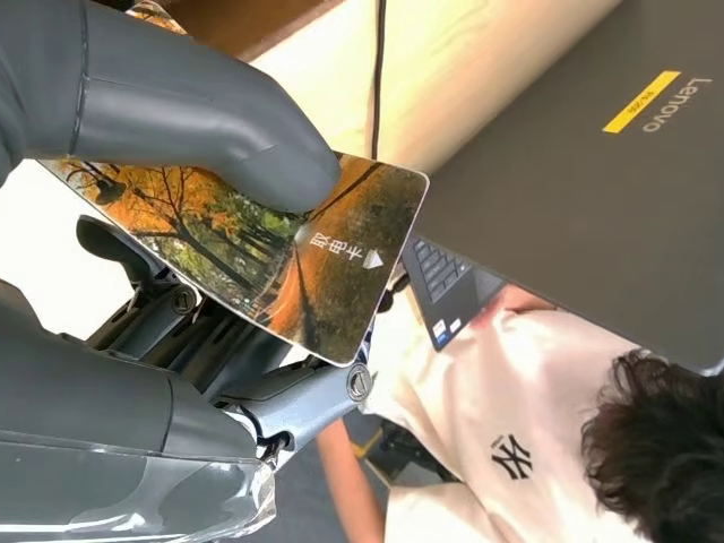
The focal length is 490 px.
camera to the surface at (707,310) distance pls 255 millimetres.
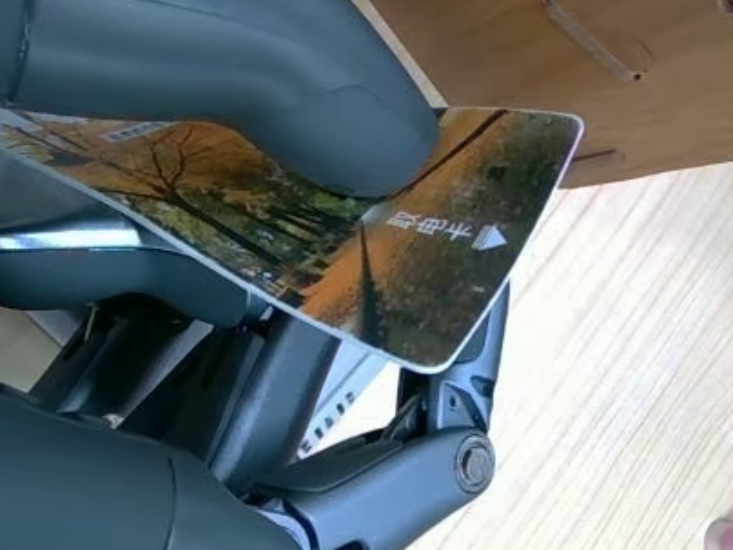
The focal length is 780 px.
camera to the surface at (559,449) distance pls 248 millimetres.
